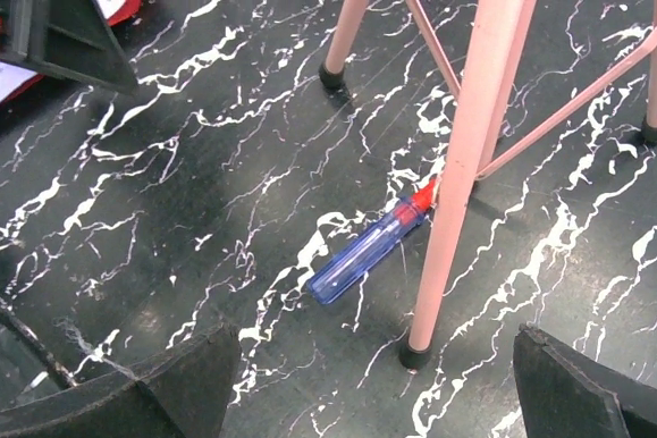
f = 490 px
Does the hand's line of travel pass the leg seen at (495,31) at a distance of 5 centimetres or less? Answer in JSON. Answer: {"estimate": false}
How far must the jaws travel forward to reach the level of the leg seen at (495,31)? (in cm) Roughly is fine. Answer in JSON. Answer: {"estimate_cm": 7}
